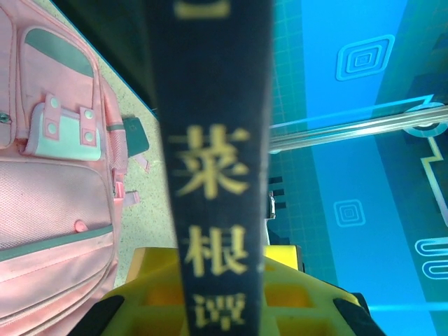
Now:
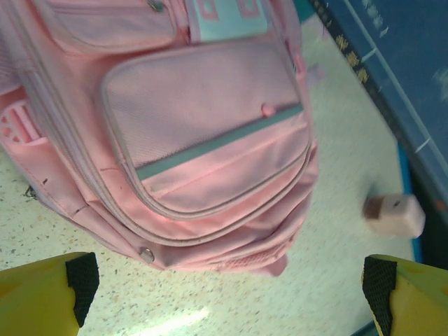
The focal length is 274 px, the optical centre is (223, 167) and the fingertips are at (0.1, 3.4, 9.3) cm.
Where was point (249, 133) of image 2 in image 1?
[54, 245]
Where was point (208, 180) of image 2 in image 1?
out of view
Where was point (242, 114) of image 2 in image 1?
[54, 226]
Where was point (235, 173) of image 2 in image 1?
[27, 285]
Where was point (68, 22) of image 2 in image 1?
out of view
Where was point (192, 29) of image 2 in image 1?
[30, 142]
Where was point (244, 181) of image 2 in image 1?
[35, 294]
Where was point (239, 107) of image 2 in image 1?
[53, 220]
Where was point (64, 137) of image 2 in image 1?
out of view
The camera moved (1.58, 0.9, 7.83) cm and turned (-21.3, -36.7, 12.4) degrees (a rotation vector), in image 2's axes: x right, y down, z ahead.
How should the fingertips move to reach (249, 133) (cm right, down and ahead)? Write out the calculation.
Same point in image 1: (54, 245)
Lens distortion: small, but the shift is too small to rely on once the turn is undone
Depth ≈ 27.7 cm
Right of the camera = (x - centre x) · depth / focal length = (249 - 223) · 27.7 / 274 = 2.6 cm
Down from the camera = (y - centre y) · depth / focal length = (133 - 167) · 27.7 / 274 = -3.4 cm
Offset = (right, down, depth) - fingertips = (2.6, -3.4, 27.7) - (0.1, 3.4, 9.3) = (2.5, -6.8, 18.4) cm
Between the fingers? no
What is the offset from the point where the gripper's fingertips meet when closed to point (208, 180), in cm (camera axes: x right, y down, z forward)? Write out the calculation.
Same point in image 1: out of view, so can't triangulate
Depth ≈ 24.4 cm
Right of the camera = (x - centre x) · depth / focal length = (208 - 223) · 24.4 / 274 = -1.3 cm
Down from the camera = (y - centre y) · depth / focal length = (180 - 167) · 24.4 / 274 = 1.2 cm
Offset = (right, down, depth) - fingertips = (-1.3, 1.2, 24.4) - (0.1, 3.4, 9.3) = (-1.4, -2.2, 15.1) cm
Between the fingers? no
